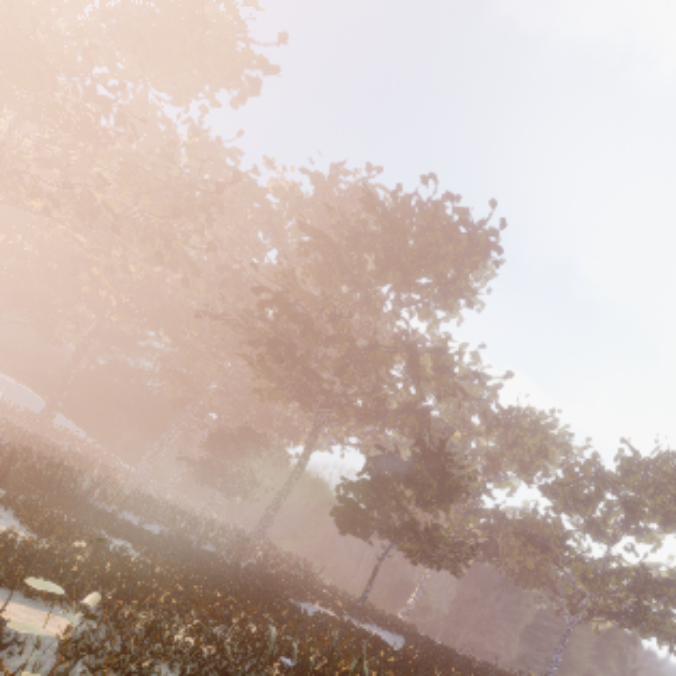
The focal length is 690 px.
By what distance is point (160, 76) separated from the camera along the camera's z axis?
2209 inches

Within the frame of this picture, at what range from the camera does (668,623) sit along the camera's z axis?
3826cm

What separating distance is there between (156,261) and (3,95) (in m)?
14.0

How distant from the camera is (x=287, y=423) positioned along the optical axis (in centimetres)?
6785

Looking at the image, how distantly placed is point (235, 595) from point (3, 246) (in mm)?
62038

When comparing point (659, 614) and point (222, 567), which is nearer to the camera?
point (222, 567)

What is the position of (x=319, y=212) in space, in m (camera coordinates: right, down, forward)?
(-1.04, -10.72, 65.99)

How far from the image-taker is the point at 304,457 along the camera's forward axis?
4722 centimetres

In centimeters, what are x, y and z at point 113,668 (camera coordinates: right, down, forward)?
(-265, 398, 819)

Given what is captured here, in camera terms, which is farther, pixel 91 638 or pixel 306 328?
pixel 306 328

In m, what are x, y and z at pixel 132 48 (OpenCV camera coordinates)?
(-12.00, -17.14, 48.69)

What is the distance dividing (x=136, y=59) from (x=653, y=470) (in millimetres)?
45923

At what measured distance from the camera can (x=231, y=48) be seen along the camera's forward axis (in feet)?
193

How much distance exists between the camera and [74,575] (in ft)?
40.5

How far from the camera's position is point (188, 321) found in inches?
2386

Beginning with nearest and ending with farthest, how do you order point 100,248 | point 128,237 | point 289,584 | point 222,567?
1. point 222,567
2. point 289,584
3. point 128,237
4. point 100,248

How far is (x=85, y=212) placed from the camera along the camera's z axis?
49.6 meters

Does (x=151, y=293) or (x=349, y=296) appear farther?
(x=151, y=293)

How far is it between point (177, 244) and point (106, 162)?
7.02 m

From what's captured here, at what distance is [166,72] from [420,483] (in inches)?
1497

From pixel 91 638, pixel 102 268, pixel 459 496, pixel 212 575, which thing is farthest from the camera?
pixel 102 268

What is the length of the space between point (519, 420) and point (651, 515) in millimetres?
14228

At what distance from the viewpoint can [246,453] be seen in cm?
5191
